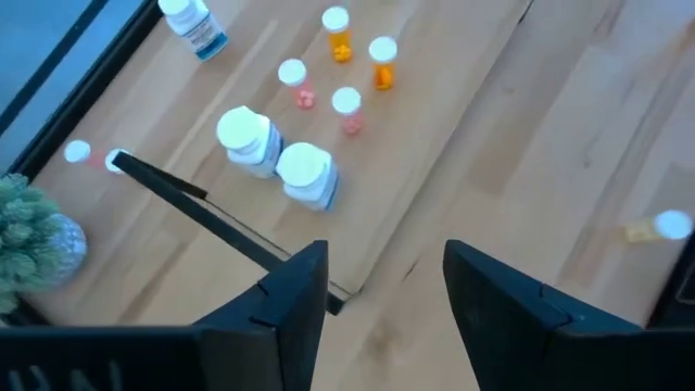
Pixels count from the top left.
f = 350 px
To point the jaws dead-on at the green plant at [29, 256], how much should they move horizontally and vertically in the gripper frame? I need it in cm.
It's 33.3 cm left and 11.9 cm down in the gripper's frame.
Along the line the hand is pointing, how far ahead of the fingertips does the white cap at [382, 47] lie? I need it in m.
Still 0.272 m.
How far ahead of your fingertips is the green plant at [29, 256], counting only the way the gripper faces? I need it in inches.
That'd be 8.3 in.
